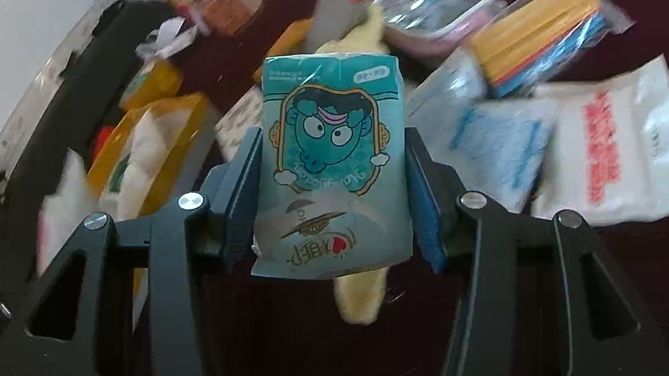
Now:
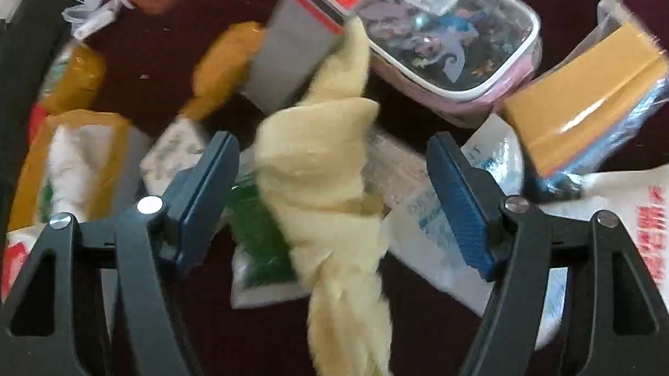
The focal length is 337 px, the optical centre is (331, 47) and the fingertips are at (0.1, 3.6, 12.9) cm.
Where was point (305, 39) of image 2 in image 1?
[336, 10]
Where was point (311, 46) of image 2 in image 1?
[341, 16]
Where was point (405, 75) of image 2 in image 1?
[403, 32]
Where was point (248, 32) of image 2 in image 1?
[303, 23]
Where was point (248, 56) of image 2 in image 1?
[303, 35]
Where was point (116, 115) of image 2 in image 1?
[197, 94]
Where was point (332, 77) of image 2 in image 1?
[354, 32]
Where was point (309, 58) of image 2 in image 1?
[340, 24]
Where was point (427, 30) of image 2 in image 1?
[419, 6]
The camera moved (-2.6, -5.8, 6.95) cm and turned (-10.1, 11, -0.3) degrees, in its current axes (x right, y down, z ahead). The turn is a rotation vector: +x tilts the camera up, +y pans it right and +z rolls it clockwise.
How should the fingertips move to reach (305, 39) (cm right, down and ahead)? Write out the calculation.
In image 1: (336, 10)
Lens distortion: small
Without the rotation = (336, 10) rotated by (10.1, -11, 0.3) degrees = (270, -53)
Shift in y = -53 - 39 = -92 px
Pixels from centre = -53 - 47 = -100 px
Depth = (focal length × move down - pixels from centre × move ahead) / shift = (337 × (-5.8) - (-100) × 6.95) / (-92) = (-1954.6 - (-695)) / (-92) = -1259.6 / (-92) = 13.7 cm
Right of the camera = (x - centre x) × depth / focal length = (305 - 331) × 13.7 / 337 = -1.1 cm
Down from the camera = (y - centre y) × depth / focal length = (39 - 47) × 13.7 / 337 = -0.3 cm
From the fingertips = (right, down, depth) - fingertips = (-1.1, -0.3, 13.7) - (0.1, 3.6, 12.9) = (-1.2, -3.9, 0.8) cm
Between the fingers? no
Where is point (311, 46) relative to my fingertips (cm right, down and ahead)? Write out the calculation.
In image 1: (341, 16)
Lens distortion: small
Without the rotation = (341, 16) rotated by (10.1, -11, 0.3) degrees = (275, -47)
Shift in y = -47 - 46 = -93 px
Pixels from centre = -47 - 47 = -94 px
Depth = (focal length × move down - pixels from centre × move ahead) / shift = (337 × (-5.8) - (-94) × 6.95) / (-93) = (-1954.6 - (-653.3)) / (-93) = -1301.3 / (-93) = 14.0 cm
Right of the camera = (x - centre x) × depth / focal length = (311 - 331) × 14.0 / 337 = -0.8 cm
Down from the camera = (y - centre y) × depth / focal length = (46 - 47) × 14.0 / 337 = 0.0 cm
From the fingertips = (right, down, depth) - fingertips = (-0.8, 0.0, 14.0) - (0.1, 3.6, 12.9) = (-0.9, -3.6, 1.1) cm
Between the fingers? no
